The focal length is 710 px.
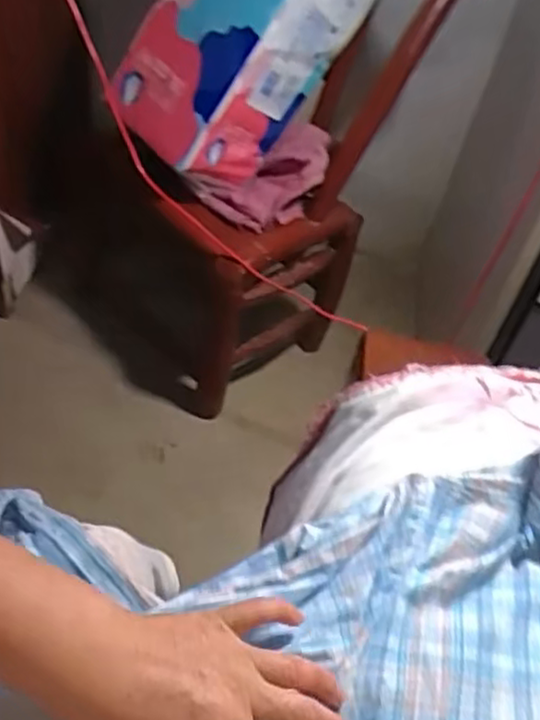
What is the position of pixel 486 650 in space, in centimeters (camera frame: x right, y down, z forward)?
(13.4, 18.0, 42.8)

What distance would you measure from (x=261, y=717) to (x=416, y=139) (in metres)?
1.25

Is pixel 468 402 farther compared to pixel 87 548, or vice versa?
pixel 468 402

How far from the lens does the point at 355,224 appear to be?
104.9 cm

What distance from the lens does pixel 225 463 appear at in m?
1.07

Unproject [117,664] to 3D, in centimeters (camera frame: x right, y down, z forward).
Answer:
(-7.2, 14.5, 33.8)

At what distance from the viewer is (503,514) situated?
48.4 centimetres

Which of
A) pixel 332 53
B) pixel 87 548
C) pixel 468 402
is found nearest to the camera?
pixel 87 548

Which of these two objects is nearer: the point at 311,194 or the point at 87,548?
the point at 87,548

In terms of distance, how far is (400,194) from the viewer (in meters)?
1.39

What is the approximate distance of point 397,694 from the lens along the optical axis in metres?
0.41

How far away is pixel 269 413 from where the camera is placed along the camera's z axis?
3.702 ft

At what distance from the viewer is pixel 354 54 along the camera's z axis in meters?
1.03

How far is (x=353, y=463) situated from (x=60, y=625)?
0.26 metres

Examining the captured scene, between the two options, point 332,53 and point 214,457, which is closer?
point 332,53

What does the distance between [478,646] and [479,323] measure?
53.7 cm

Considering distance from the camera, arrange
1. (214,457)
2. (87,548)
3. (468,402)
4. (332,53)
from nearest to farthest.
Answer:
(87,548) < (468,402) < (332,53) < (214,457)

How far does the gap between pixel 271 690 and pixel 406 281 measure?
1.11m

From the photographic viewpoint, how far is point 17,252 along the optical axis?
115.8 centimetres

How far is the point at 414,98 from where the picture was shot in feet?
4.50

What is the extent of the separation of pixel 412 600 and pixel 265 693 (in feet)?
0.41

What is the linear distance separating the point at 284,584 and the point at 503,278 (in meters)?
0.56

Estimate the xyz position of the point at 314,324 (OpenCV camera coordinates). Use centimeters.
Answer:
(7.8, -5.8, 120.6)
